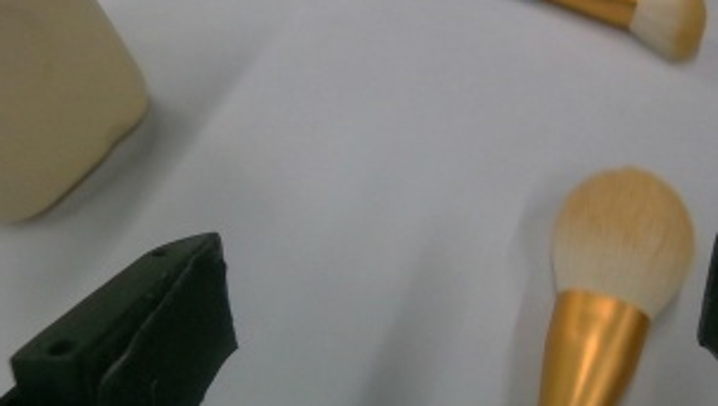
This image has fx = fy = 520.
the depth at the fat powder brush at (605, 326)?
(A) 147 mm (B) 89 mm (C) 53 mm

(A) 147 mm

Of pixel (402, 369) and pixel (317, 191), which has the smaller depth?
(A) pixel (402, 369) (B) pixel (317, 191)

(A) pixel (402, 369)

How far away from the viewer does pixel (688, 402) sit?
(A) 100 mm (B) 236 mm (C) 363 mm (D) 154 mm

(D) 154 mm

